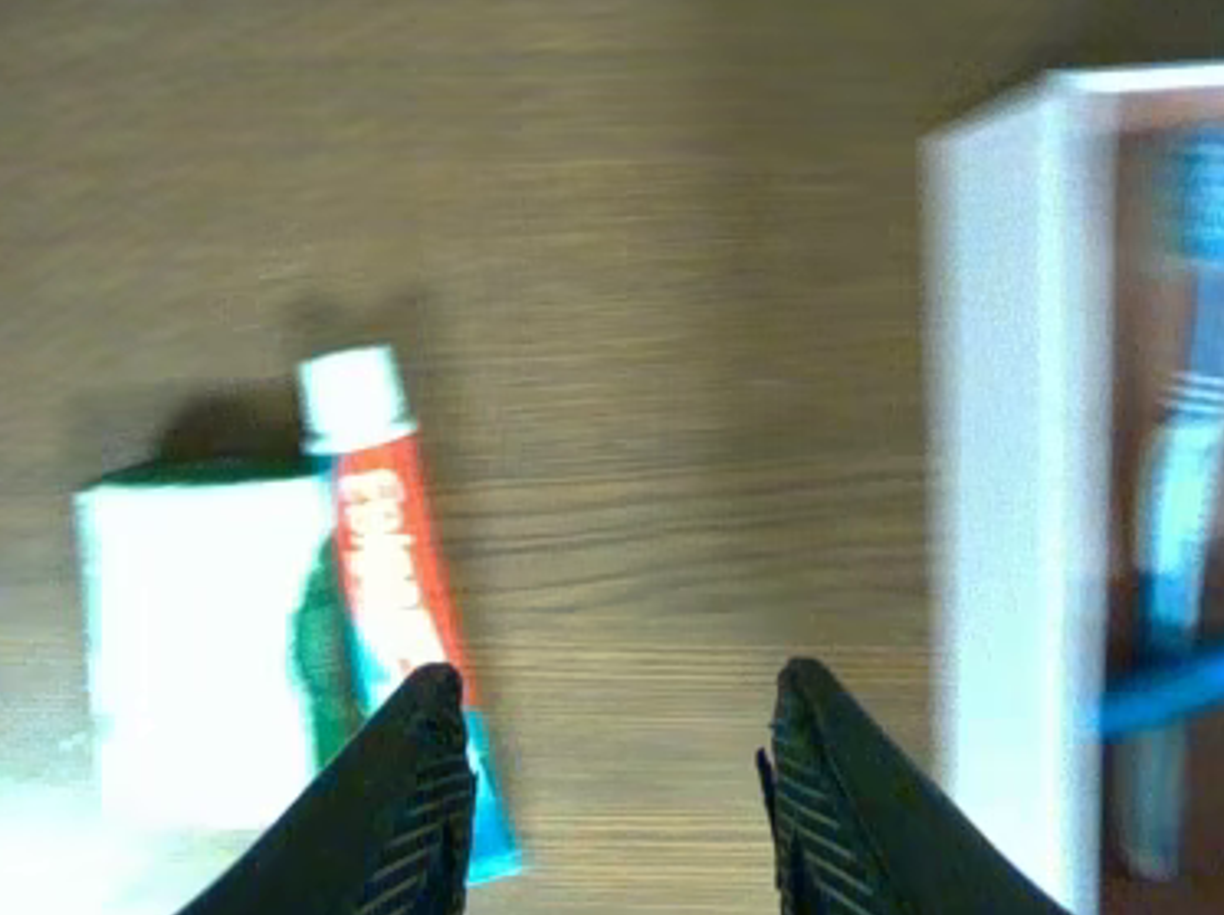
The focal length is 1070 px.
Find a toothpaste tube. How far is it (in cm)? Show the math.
Location: (359, 431)
Opposite edges: (353, 631), (452, 607)
Size in the image = sqrt((452 - 353)**2 + (631 - 607)**2) = 102 px
True size ~ 2.5 cm
Depth = focal length * true size / size in the image = 1070 * 2.5 / 102 = 26.2 cm
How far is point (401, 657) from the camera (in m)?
0.262
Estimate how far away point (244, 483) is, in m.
0.255
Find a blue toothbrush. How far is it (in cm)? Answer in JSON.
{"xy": [1222, 155], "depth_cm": 25.0}
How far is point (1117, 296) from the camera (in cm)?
26.6
